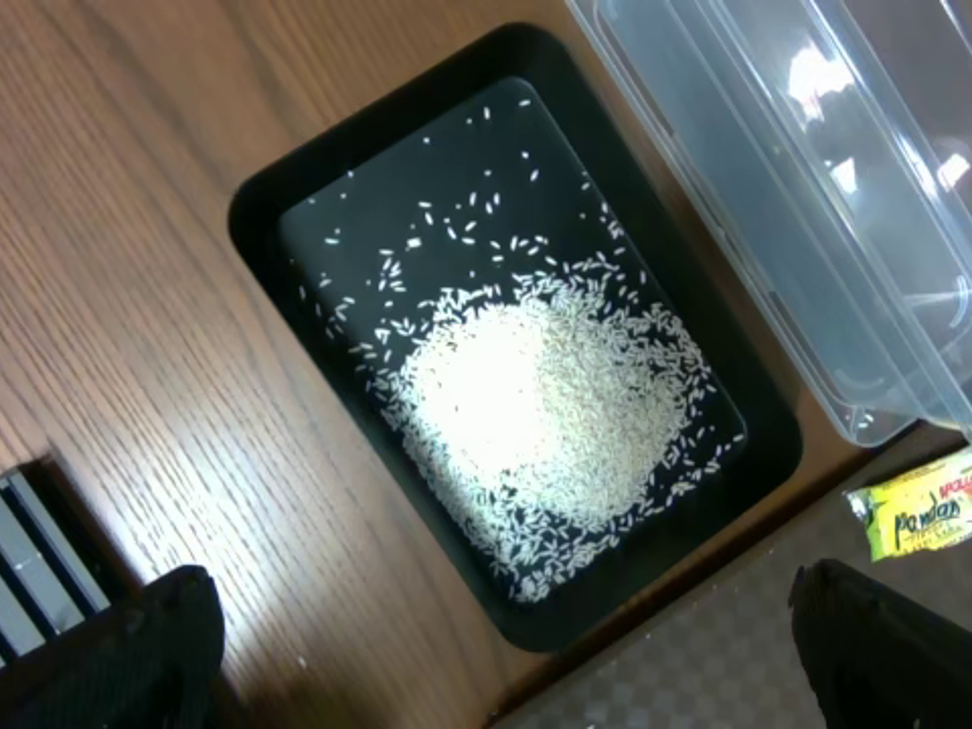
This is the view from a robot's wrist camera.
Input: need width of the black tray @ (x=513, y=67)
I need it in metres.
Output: I'd estimate 0.199 m.
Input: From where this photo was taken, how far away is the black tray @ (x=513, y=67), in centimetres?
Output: Roughly 35.0 cm from the viewpoint.
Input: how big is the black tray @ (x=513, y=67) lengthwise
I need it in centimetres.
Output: 28.9 cm, roughly.
